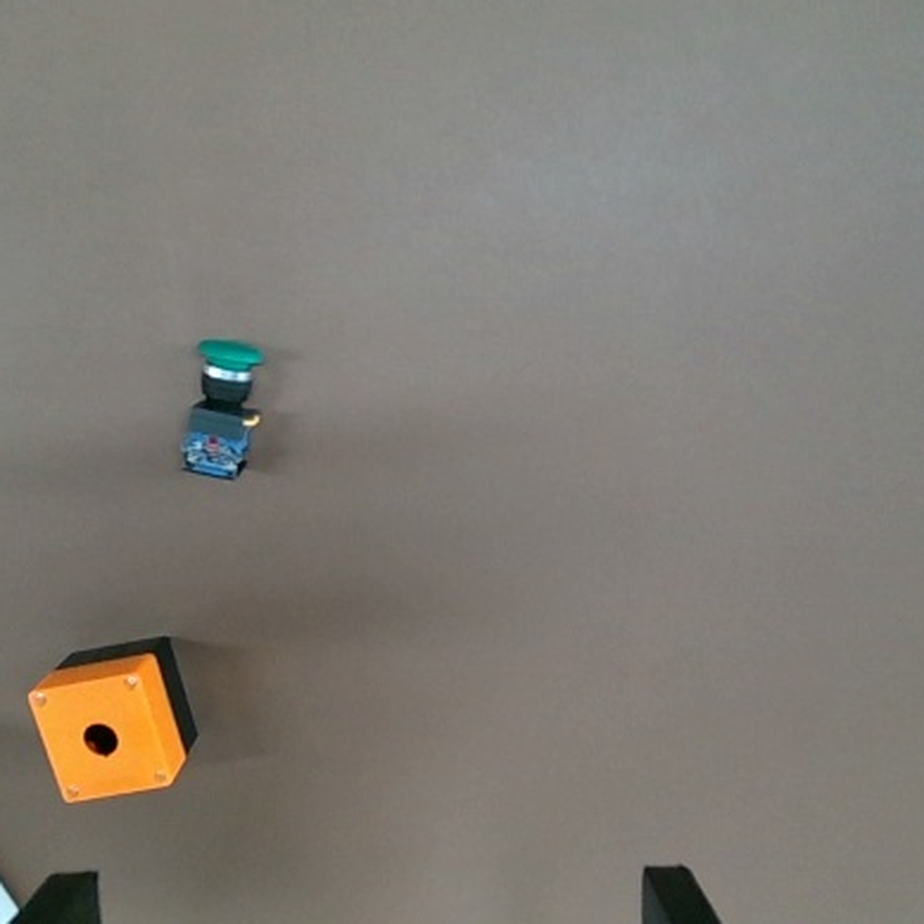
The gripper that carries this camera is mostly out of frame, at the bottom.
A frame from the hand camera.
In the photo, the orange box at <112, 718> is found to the left of the gripper.
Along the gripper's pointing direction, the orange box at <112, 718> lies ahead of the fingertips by 15.4 inches.
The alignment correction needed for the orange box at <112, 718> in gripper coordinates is 7.1 inches to the left and 3.5 inches down.
